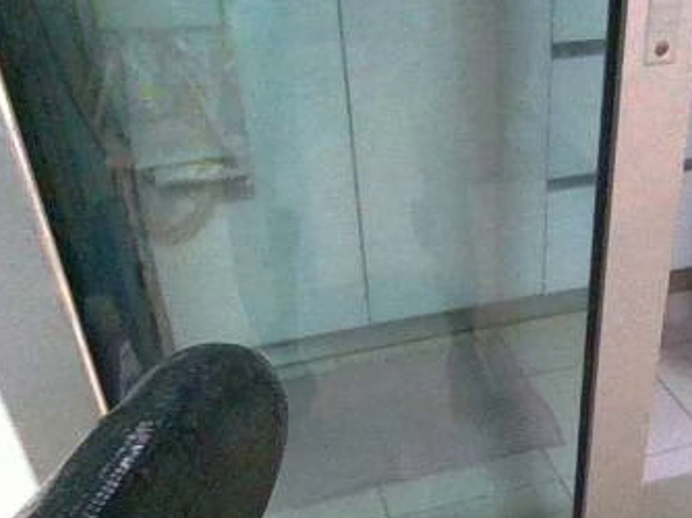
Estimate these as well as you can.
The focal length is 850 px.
What's the camera depth reading for the spot at pixel (676, 7)?
Answer:
The depth of the spot at pixel (676, 7) is 52.2 cm.
In terms of distance to the camera, which is greater: the spot at pixel (641, 396) or the spot at pixel (50, 98)?
Answer:
Of the pair the spot at pixel (641, 396) and the spot at pixel (50, 98), the one farther out is the spot at pixel (641, 396).
Let me know the depth of the spot at pixel (597, 83).
Answer:
From where the picture was taken, the spot at pixel (597, 83) is about 56.3 cm away.
What's the camera depth reading for the spot at pixel (32, 197)?
Answer:
The z-distance from the camera to the spot at pixel (32, 197) is 46.0 cm.
